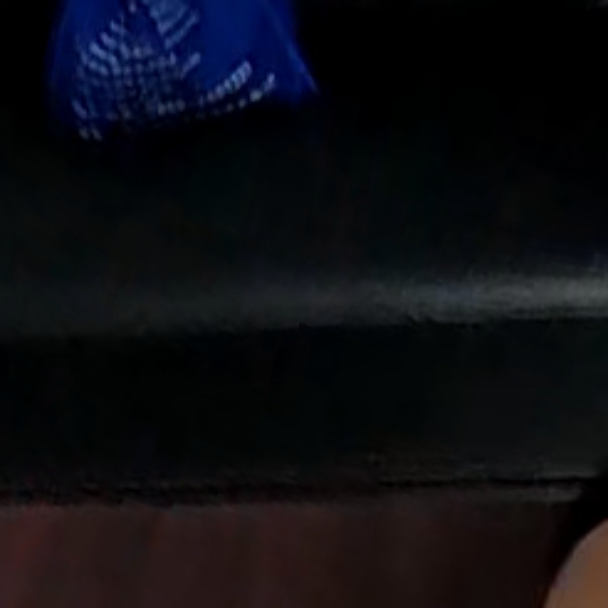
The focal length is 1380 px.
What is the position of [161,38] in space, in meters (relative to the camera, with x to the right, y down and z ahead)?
(-0.150, -0.279, 1.458)

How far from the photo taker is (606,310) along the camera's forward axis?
1299mm

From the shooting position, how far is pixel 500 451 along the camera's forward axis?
58.26 inches

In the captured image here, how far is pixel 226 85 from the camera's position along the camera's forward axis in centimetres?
148.0

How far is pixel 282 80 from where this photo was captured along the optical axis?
1.542 meters

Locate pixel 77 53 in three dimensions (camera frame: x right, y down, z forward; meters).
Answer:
(-0.238, -0.263, 1.447)

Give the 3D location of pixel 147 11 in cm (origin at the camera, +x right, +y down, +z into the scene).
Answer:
(-16.5, -30.6, 145.3)

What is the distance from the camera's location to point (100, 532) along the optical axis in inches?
19.62

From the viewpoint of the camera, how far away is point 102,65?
1.458 meters

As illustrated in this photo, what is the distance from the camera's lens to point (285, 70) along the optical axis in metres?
1.527

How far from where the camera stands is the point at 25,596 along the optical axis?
48.5 centimetres

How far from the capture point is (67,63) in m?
1.453
